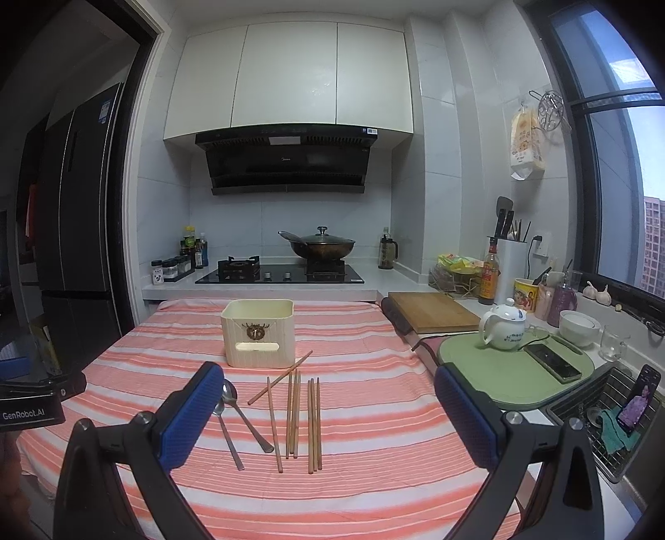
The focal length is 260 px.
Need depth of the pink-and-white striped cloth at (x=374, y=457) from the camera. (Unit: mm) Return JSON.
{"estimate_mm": 311}
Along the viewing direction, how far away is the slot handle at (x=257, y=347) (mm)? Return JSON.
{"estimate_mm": 529}
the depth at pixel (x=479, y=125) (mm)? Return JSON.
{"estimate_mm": 771}
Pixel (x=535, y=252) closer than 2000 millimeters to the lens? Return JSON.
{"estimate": true}
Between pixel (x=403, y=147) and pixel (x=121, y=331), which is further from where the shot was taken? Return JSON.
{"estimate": "pixel (x=403, y=147)"}
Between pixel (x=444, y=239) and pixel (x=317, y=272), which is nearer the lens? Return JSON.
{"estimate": "pixel (x=444, y=239)"}
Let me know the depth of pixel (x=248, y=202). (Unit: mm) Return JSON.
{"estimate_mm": 1421}
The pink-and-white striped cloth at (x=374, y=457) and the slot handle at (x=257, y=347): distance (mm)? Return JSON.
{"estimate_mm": 333}
